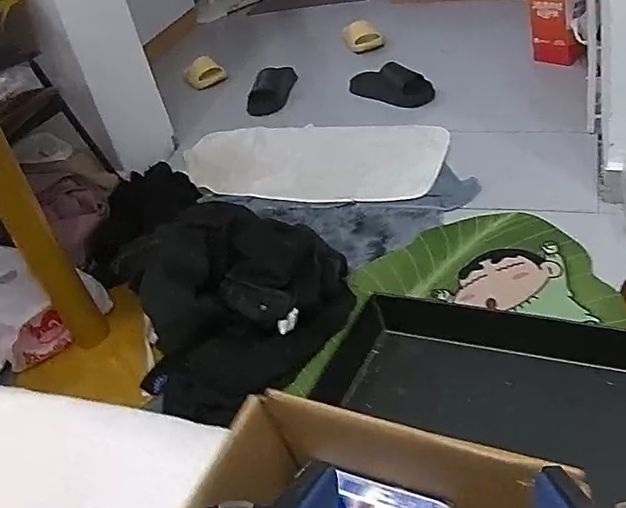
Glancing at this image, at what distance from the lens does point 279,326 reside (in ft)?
3.166

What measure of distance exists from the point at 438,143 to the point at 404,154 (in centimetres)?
8.2

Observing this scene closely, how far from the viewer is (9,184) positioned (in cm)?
97.0

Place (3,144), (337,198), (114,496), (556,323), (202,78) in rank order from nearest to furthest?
(556,323), (114,496), (3,144), (337,198), (202,78)

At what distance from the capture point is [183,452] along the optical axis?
403 mm

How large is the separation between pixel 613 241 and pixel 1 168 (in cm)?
105.0

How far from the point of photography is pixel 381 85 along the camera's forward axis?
64.88 inches

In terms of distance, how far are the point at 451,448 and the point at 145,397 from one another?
0.895 metres

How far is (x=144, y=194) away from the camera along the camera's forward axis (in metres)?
1.457

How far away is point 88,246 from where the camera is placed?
136.1 cm

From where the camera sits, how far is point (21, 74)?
4.242 feet

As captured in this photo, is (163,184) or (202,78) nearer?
(163,184)

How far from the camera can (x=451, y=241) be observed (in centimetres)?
118.1

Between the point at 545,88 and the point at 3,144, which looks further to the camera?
the point at 545,88

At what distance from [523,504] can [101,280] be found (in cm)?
120.3

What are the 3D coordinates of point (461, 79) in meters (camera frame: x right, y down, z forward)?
(0.383, -0.472, 1.670)

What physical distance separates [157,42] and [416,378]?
2399 millimetres

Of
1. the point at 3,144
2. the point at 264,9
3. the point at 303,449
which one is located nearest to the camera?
the point at 303,449

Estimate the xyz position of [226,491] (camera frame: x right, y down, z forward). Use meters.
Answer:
(-0.040, 0.101, 0.267)

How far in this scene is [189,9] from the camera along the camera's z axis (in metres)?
2.679

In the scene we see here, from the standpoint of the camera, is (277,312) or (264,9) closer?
(277,312)

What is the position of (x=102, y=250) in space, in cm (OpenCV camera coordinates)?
(-46.4, -1.4, 137.9)

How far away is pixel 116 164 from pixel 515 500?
148.7cm
